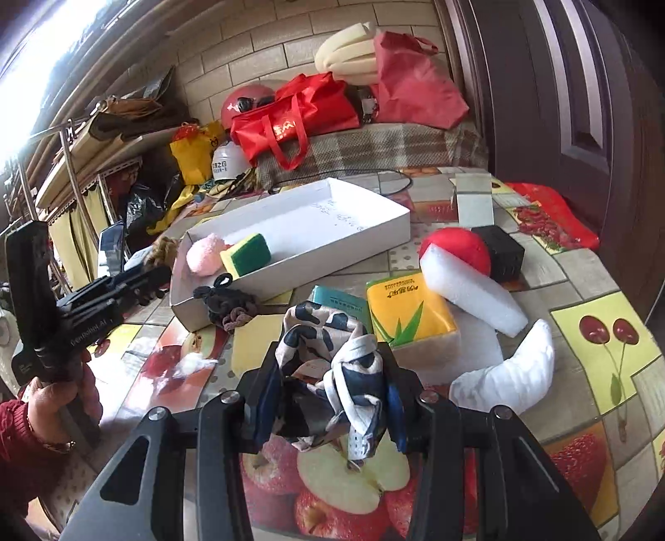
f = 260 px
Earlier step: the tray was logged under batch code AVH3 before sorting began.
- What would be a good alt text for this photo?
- A gripper holds a bunched-up patterned cloth over a cluttered table with a fruit-print cover.
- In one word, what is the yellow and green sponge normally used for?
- Cleaning
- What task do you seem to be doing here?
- You seem to be picking up small items from the table and sorting them into a box.
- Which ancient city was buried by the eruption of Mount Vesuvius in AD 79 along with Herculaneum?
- Pompeii
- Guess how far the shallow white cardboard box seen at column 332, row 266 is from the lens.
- The shallow white cardboard box seen at column 332, row 266 sits about 28.9 cm away.
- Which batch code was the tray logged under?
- Batch code AVH3
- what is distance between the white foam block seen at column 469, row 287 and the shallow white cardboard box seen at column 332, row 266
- 16.6 cm
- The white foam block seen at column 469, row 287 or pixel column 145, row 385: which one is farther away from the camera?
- Pixel column 145, row 385, by depth.
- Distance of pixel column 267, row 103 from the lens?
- Maybe 74.1 cm.
